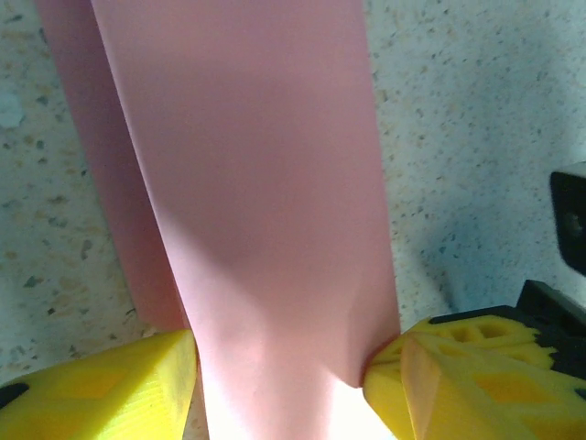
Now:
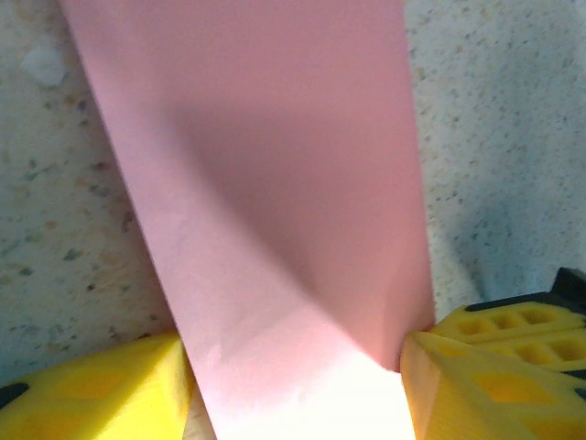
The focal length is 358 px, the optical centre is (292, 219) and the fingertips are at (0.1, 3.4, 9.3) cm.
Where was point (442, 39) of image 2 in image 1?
[406, 61]
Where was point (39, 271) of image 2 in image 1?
[2, 297]
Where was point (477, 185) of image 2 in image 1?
[445, 200]
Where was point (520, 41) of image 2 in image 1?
[490, 58]
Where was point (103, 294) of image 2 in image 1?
[63, 317]
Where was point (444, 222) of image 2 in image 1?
[409, 237]
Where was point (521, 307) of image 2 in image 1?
[479, 321]
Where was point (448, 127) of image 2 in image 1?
[413, 146]
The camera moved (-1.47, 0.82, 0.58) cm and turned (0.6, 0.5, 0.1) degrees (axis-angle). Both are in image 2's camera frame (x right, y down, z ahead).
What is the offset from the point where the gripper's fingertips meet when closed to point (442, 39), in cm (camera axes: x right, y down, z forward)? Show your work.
Match in image 1: (406, 61)
Lens distortion: small
Without the rotation = (406, 61) rotated by (-0.6, -0.5, -0.1) degrees = (402, 66)
Disparity in x = 402 - 442 = -40 px
Pixels from centre = 402 - 292 = 110 px
Depth = (focal length × move right - pixels from centre × move ahead) / disparity = (358 × (-1.47) - 110 × 0.58) / (-40) = (-526.26 - 63.8) / (-40) = -590.06 / (-40) = 14.8 cm
Right of the camera = (x - centre x) × depth / focal length = (442 - 292) × 14.8 / 358 = 6.2 cm
Down from the camera = (y - centre y) × depth / focal length = (39 - 219) × 14.8 / 358 = -7.4 cm
From the fingertips = (right, down, depth) - fingertips = (6.2, -7.4, 14.8) - (0.1, 3.4, 9.3) = (6.1, -10.8, 5.5) cm
If I closed now, would that point be between the fingertips? no
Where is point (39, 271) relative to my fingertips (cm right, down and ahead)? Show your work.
Match in image 1: (2, 297)
Lens distortion: small
Without the rotation = (2, 297) rotated by (-0.6, -0.5, -0.1) degrees = (-4, 302)
Disparity in x = -4 - 39 = -43 px
Pixels from centre = -4 - 292 = -296 px
Depth = (focal length × move right - pixels from centre × move ahead) / disparity = (358 × (-1.47) - (-296) × 0.58) / (-43) = (-526.26 - (-171.68)) / (-43) = -354.58 / (-43) = 8.2 cm
Right of the camera = (x - centre x) × depth / focal length = (39 - 292) × 8.2 / 358 = -5.8 cm
Down from the camera = (y - centre y) × depth / focal length = (271 - 219) × 8.2 / 358 = 1.2 cm
From the fingertips = (right, down, depth) - fingertips = (-5.8, 1.2, 8.2) - (0.1, 3.4, 9.3) = (-5.9, -2.2, -1.1) cm
If I closed now, would that point be between the fingertips? no
